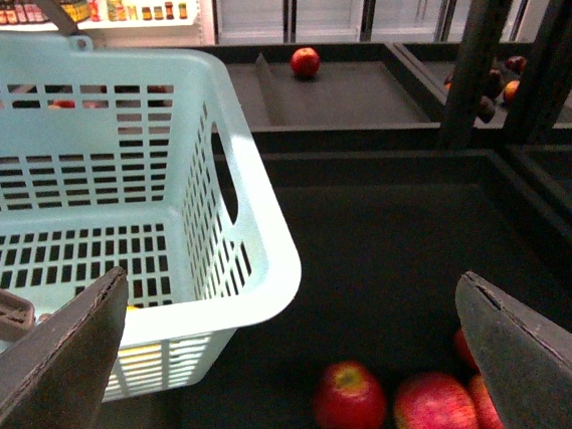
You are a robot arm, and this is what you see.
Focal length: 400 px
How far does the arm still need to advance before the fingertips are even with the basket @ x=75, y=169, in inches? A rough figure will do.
approx. 12 inches
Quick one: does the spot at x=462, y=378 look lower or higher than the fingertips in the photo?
lower
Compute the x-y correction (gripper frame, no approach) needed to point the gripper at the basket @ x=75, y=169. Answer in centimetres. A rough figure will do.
left 21 centimetres; down 12 centimetres
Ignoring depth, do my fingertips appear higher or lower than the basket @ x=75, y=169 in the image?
lower
